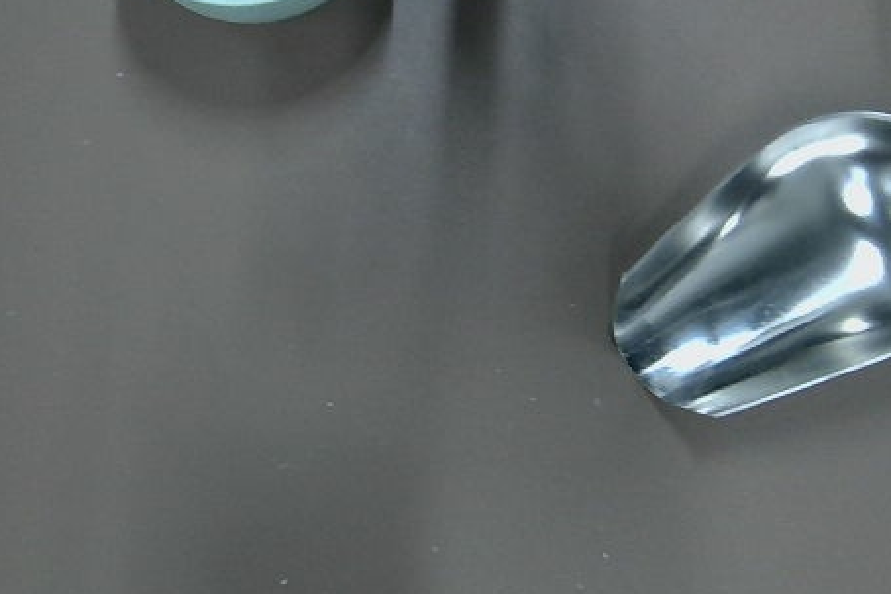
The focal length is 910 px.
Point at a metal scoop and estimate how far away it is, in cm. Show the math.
Position in the image: (844, 246)
Edge pixels: (771, 144), (856, 368)
Span in the image = √((856 − 771)² + (368 − 144)²) = 240 px
Real span ≈ 9.6 cm
Distance = focal length × real span ÷ span in the image = 910 × 9.6 ÷ 240 = 36.4 cm
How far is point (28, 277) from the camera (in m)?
0.416
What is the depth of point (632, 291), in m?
0.381
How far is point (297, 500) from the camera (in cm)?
38.6
